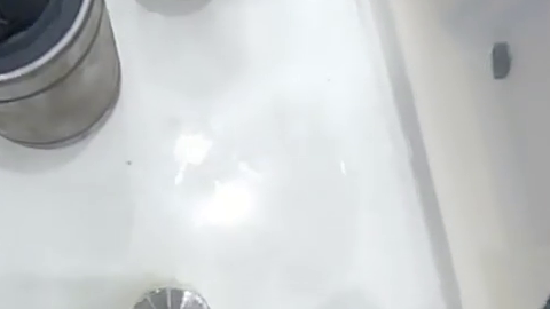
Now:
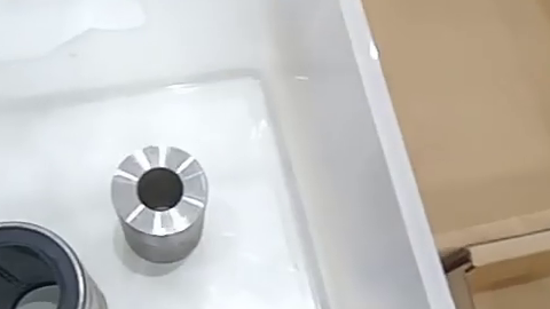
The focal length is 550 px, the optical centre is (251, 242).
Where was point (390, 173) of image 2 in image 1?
out of view
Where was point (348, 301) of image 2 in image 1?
[435, 37]
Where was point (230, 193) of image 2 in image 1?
out of view
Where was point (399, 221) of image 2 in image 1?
out of view
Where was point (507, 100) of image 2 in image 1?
out of view
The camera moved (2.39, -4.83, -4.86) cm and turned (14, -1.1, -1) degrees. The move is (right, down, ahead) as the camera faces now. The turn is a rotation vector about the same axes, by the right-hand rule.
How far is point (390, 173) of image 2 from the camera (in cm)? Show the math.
In image 1: out of view, so can't triangulate
Depth by eye ~ 17.7 cm
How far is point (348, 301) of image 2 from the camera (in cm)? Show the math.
In image 1: (435, 37)
Lens distortion: small
With the camera's turn undone = (435, 37) rotated by (-14, 1.1, 1) degrees = (438, 182)
Shift in y = 182 - 301 = -119 px
Pixels from centre = 182 - 242 = -60 px
Depth = (focal length * move down - pixels from centre * move ahead) / shift = (550 * (-4.83) - (-60) * (-4.86)) / (-119) = (-2656.5 - 291.6) / (-119) = -2948.1 / (-119) = 24.8 cm
